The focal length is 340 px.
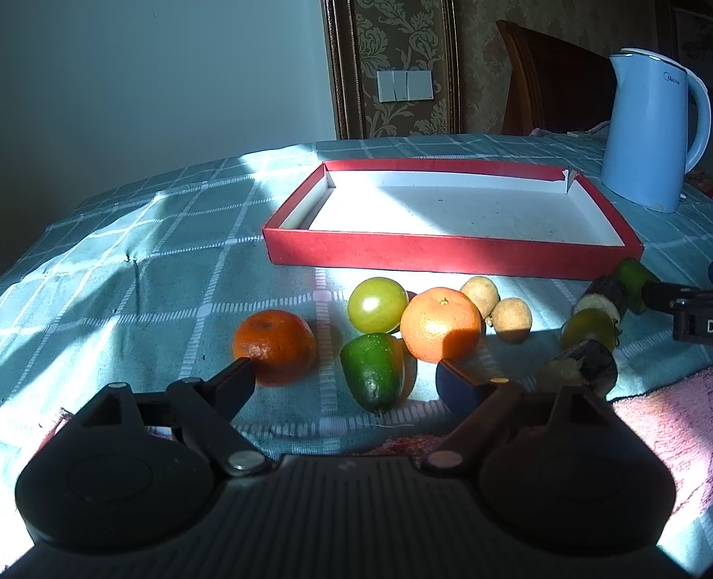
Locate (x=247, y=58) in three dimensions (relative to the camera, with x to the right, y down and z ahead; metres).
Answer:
(-0.273, -0.583, 0.681)

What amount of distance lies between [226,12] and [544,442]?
38.04 inches

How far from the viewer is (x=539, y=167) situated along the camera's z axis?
13.86 inches

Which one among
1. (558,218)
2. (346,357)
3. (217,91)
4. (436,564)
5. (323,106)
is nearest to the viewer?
(436,564)

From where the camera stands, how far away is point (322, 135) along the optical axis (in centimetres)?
86.3

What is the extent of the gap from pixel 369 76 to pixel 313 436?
0.881 m

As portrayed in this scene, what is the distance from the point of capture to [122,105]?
2.030ft

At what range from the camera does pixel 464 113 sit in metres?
0.983

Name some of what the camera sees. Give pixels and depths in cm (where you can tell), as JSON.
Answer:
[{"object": "pink towel", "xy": [664, 428]}, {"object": "red tray", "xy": [446, 256], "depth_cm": 24.0}, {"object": "round green fruit", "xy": [377, 305], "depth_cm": 19.1}]

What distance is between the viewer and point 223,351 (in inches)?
7.99

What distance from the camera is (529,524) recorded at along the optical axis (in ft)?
0.132

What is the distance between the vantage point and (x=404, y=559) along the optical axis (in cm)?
3.7

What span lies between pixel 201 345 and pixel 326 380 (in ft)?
0.300

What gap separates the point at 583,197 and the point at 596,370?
283 millimetres

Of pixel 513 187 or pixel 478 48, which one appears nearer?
pixel 513 187

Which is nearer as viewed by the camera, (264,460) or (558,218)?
(264,460)

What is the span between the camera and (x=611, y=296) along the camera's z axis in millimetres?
166

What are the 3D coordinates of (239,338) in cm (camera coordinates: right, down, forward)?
(-6.1, 2.6, 16.8)
